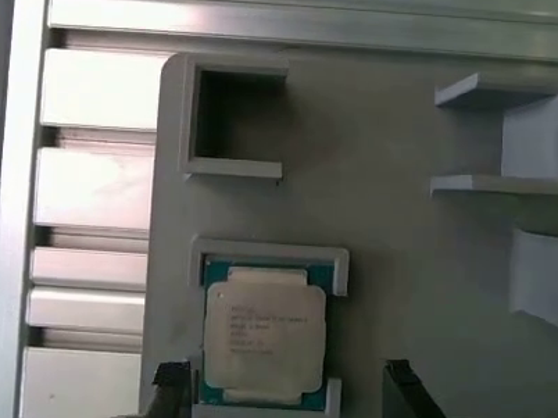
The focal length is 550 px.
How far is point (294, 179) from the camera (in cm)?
21.4
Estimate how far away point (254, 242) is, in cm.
21.2
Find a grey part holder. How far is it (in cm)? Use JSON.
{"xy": [539, 110], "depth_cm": 19.0}
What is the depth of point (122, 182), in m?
0.221
